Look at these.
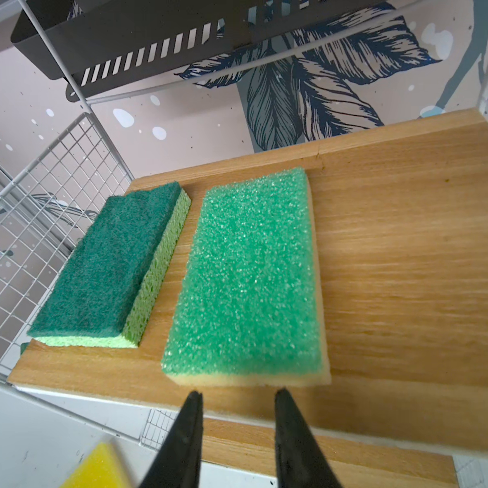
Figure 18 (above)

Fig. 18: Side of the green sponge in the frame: left.
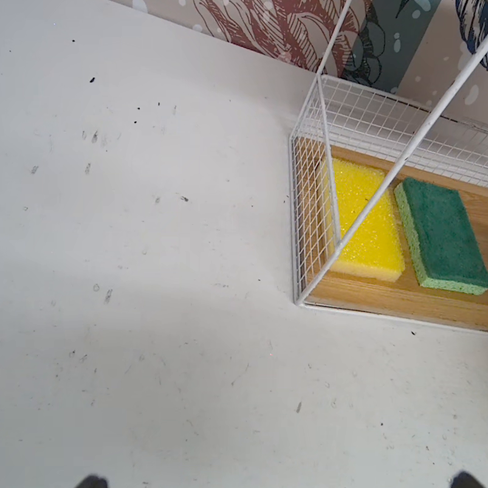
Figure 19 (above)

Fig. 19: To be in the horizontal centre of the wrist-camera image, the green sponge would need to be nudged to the left.
